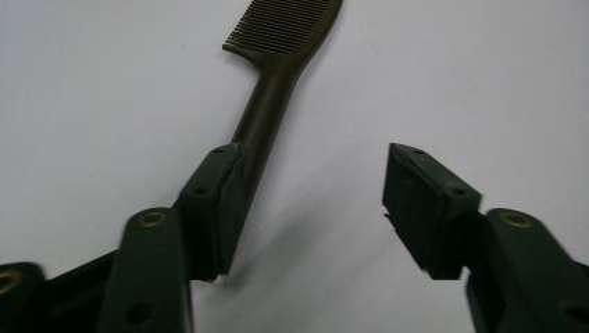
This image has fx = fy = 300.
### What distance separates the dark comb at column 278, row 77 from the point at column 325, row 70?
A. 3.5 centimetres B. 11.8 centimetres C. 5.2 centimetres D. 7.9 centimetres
A.

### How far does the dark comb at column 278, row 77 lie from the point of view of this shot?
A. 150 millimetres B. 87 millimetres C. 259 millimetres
A.

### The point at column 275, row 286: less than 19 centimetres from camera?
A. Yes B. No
A.

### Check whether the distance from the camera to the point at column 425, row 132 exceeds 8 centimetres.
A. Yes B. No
A.

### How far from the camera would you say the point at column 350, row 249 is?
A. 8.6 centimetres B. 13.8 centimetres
B.

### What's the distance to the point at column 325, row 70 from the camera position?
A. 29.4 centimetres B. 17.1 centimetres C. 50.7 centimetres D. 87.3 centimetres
B.

